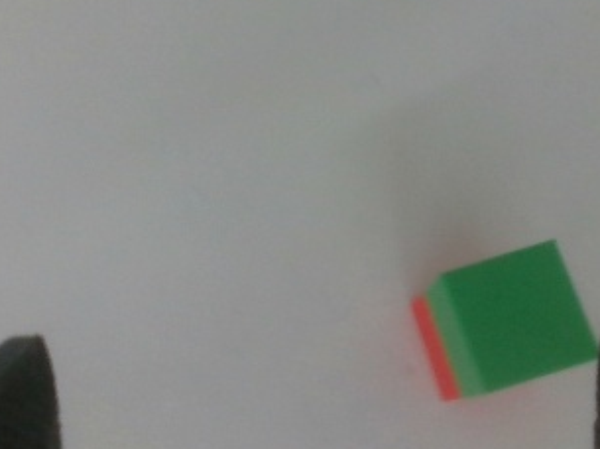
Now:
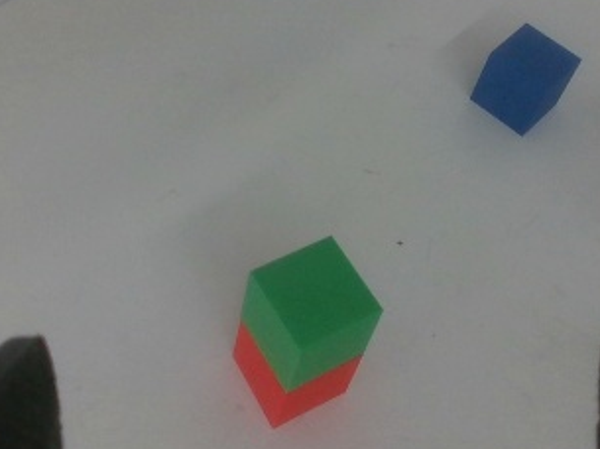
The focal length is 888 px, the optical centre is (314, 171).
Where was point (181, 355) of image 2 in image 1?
[355, 290]
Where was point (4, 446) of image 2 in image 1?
on the gripper
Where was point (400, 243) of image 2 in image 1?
out of view
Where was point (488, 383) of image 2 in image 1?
out of view
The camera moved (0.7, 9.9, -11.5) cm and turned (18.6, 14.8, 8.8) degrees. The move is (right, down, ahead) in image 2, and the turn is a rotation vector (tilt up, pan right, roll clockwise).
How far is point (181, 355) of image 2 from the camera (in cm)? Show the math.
Same point in image 1: (355, 290)
Lens distortion: small
Without the rotation = (355, 290) rotated by (-18.6, -14.8, -8.8) degrees = (158, 625)
Parallax in y = 625 − 355 = 270 px
Pixels from centre = 625 − 171 = 454 px
Depth = (focal length × move down − pixels from centre × move ahead) / parallax = (888 × 9.9 − 454 × (-11.5)) / 270 = (8791.2 − (-5221)) / 270 = 14012.2 / 270 = 51.9 cm
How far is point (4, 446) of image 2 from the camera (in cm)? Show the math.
Same point in image 1: it moves with the camera, so can't triangulate
Estimated depth ≈ 9.9 cm
